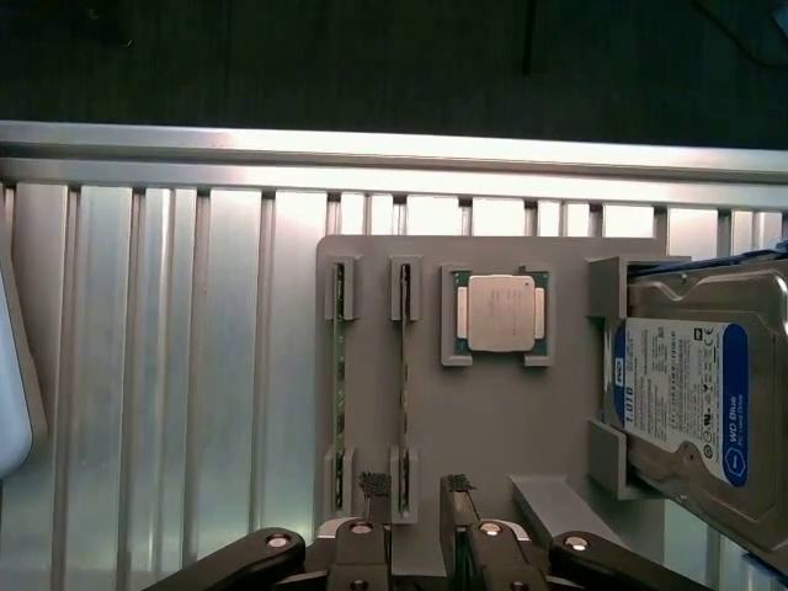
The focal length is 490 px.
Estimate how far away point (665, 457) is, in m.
0.217
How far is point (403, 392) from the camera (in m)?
0.277
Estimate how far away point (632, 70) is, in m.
1.170
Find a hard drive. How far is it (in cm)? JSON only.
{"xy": [696, 393], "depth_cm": 19.5}
